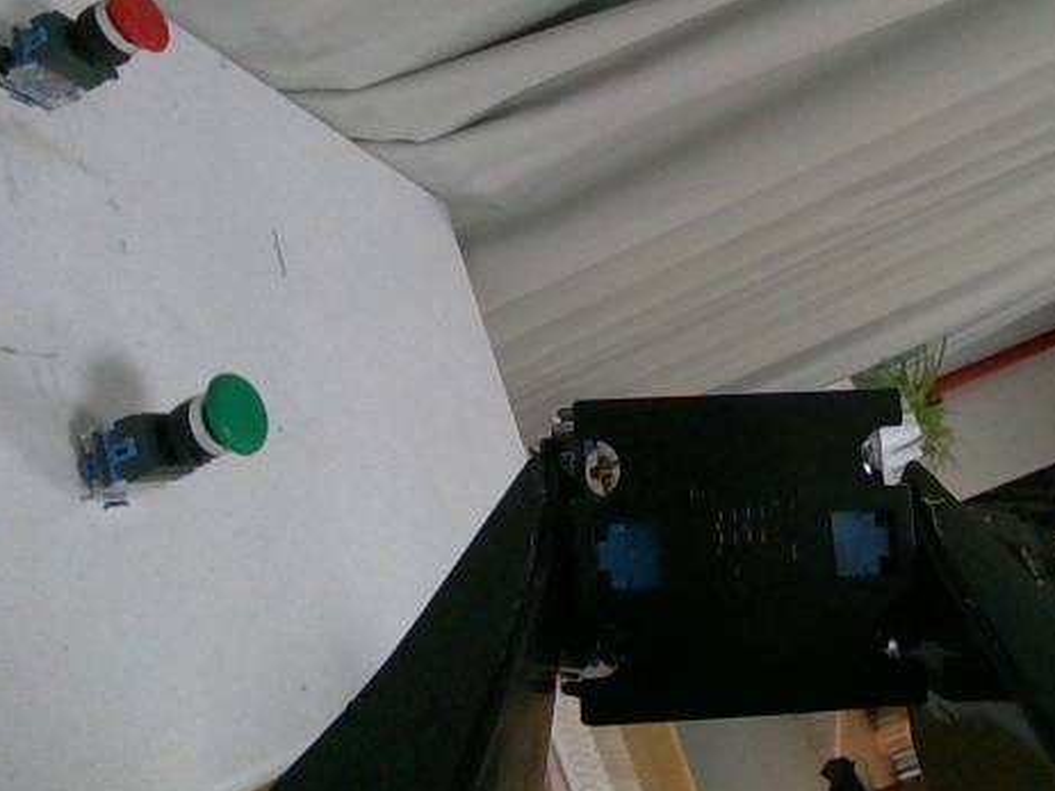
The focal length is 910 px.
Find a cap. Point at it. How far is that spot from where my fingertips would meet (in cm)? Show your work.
Where the fingertips would meet: at (714, 457), depth ≈ 10.2 cm
Cap: at (235, 413), depth ≈ 40.0 cm
Forward = object depth − fingertip depth = 40.0 − 10.2 = 29.8 cm
Right of the fingertips ≈ -18.5 cm
Down from the fingertips ≈ 4.4 cm
Distance = √(forward² + right² + down²) = √(29.8² + (-18.5)² + 4.4²) = 35.4 cm
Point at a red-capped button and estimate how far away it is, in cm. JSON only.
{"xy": [135, 12], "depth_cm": 44.8}
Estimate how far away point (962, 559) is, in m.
0.079
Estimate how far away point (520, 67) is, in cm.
75.8
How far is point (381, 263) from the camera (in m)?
0.798
